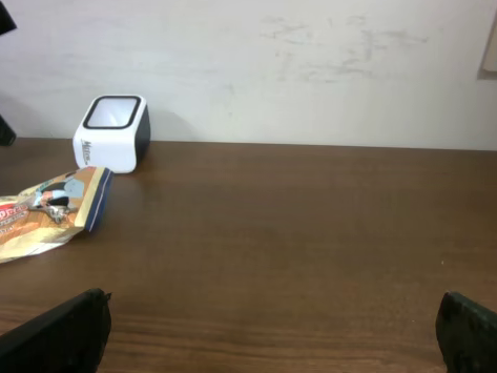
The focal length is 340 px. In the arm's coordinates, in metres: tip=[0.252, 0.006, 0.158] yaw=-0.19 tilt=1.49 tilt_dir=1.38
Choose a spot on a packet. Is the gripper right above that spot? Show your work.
Packet: pixel (0, 229)
Where the gripper would land: below the picture
Error right in the picture ≈ -0.271 m
Error up in the picture ≈ 0.203 m
Picture right, in the arm's axes = (cos(yaw), sin(yaw)) = (cos(-0.19), sin(-0.19)) = (0.982, -0.189)
Picture up, in the arm's axes = (-sin(yaw), cos(yaw)) = (0.189, 0.982)
Move = error right × picture right + error up × picture up = -0.271 × (0.982, -0.189) + 0.203 × (0.189, 0.982) = (-0.228, 0.251) m
New position = tip + move = (0.252, 0.006) + (-0.228, 0.251) = (0.024, 0.257) m
Distance to move = √((-0.228)² + 0.251²) = 0.339 m
Lined up (within 0.02 m)? 0.339 ≥ 0.02, so no
